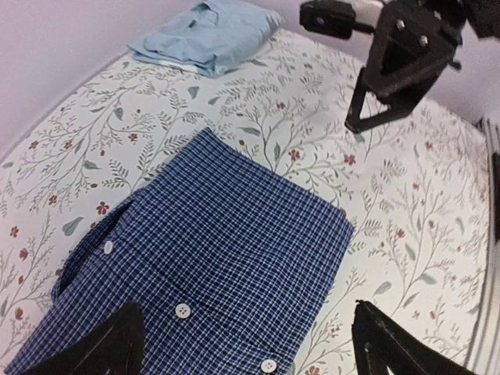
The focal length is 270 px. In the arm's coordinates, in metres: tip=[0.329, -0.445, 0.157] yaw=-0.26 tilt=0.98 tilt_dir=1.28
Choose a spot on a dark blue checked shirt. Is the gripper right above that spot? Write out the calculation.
Dark blue checked shirt: pixel (226, 253)
Spot straight below the gripper: (241, 323)
Error right in the picture ≈ -0.015 m
Error up in the picture ≈ 0.062 m
Picture right, in the arm's axes = (cos(yaw), sin(yaw)) = (cos(-0.26), sin(-0.26)) = (0.966, -0.257)
Picture up, in the arm's axes = (-sin(yaw), cos(yaw)) = (0.257, 0.966)
Move = error right × picture right + error up × picture up = -0.015 × (0.966, -0.257) + 0.062 × (0.257, 0.966) = (0.001, 0.064) m
New position = tip + move = (0.329, -0.445) + (0.001, 0.064) = (0.330, -0.381) m
Distance to move = √(0.001² + 0.064²) = 0.064 m
Lined up (within 0.02 m)? 0.064 ≥ 0.02, so no
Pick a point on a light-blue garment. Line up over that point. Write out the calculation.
Light-blue garment: pixel (212, 37)
Spot straight below the gripper: (241, 323)
Error right in the picture ≈ -0.058 m
Error up in the picture ≈ 0.427 m
Picture right, in the arm's axes = (cos(yaw), sin(yaw)) = (cos(-0.26), sin(-0.26)) = (0.966, -0.257)
Picture up, in the arm's axes = (-sin(yaw), cos(yaw)) = (0.257, 0.966)
Move = error right × picture right + error up × picture up = -0.058 × (0.966, -0.257) + 0.427 × (0.257, 0.966) = (0.054, 0.427) m
New position = tip + move = (0.329, -0.445) + (0.054, 0.427) = (0.383, -0.018) m
Distance to move = √(0.054² + 0.427²) = 0.430 m
Already lined up (within 0.02 m)? 0.430 ≥ 0.02, so no
